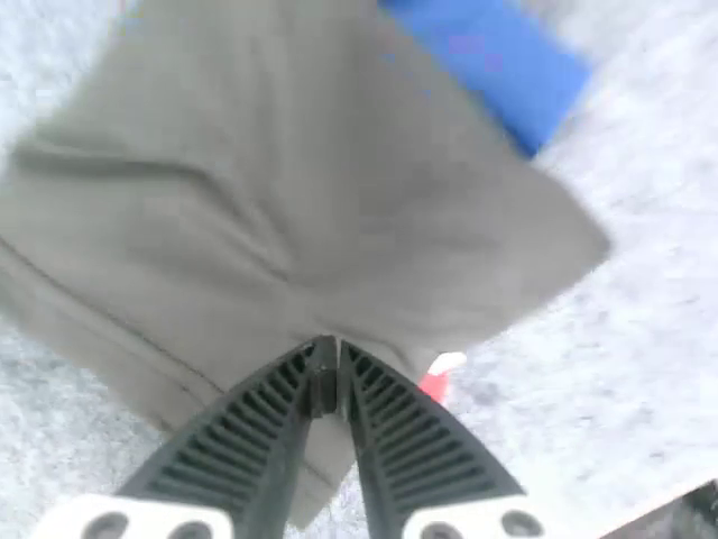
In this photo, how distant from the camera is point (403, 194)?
0.16 m

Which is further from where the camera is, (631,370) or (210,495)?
(631,370)

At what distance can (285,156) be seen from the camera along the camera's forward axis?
0.16 m

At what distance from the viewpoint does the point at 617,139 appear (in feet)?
0.71

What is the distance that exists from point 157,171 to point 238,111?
0.03m

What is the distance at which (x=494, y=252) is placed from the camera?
0.538ft

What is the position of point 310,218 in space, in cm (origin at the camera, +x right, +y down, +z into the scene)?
(-1.9, -1.6, 16.2)

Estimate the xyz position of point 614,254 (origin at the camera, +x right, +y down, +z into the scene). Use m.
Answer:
(0.111, -0.007, 0.232)

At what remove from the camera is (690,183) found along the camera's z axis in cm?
22.5

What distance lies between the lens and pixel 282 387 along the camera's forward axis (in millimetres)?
92

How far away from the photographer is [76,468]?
9.37 inches

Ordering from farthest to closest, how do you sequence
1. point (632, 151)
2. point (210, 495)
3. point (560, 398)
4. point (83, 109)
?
1. point (560, 398)
2. point (632, 151)
3. point (83, 109)
4. point (210, 495)

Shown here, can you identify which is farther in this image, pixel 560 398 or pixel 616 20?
pixel 560 398

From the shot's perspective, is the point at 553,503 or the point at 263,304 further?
the point at 553,503

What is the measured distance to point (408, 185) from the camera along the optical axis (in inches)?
6.33

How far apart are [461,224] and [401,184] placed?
0.02 m

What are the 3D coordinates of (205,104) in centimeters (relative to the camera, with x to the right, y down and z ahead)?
(-5.0, -5.0, 15.4)

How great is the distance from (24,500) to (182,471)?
23.7cm

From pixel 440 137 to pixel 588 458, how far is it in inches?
7.52

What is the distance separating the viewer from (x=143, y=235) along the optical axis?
161mm

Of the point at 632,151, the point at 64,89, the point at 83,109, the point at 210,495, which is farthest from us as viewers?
the point at 632,151

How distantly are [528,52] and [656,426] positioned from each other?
0.627ft

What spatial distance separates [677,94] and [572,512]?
20.7 cm
